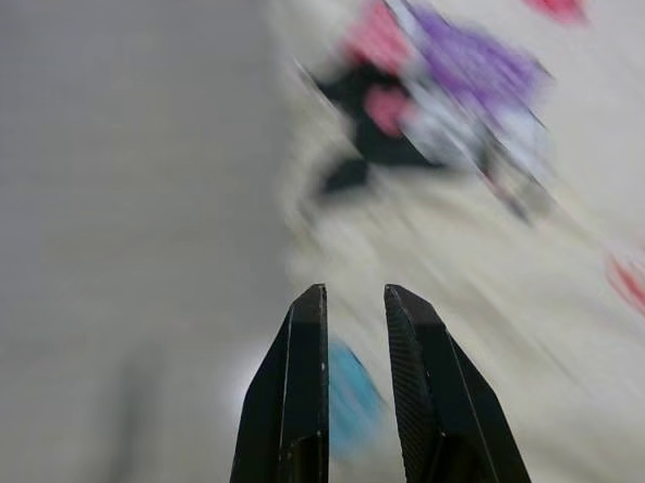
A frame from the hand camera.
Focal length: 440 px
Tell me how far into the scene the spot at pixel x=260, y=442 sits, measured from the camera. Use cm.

about 6.7 centimetres

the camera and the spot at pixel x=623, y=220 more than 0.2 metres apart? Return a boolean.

true

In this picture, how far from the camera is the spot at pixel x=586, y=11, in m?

about 0.423 metres

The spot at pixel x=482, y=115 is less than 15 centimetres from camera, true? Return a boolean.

false

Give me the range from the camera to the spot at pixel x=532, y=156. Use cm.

about 33.6 centimetres

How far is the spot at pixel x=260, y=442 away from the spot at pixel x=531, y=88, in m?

about 0.389 metres

